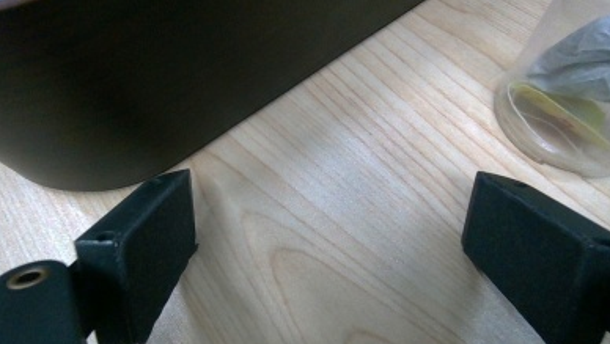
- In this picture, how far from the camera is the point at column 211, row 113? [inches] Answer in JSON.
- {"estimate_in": 4.1}
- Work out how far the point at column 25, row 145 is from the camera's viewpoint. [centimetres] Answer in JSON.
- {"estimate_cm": 8.0}
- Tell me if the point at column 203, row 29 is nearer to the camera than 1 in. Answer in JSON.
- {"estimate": false}
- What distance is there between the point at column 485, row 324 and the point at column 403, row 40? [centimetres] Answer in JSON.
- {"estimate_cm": 10.7}
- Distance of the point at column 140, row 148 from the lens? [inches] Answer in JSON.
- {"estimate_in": 3.7}
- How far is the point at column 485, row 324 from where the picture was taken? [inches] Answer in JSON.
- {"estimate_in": 3.6}
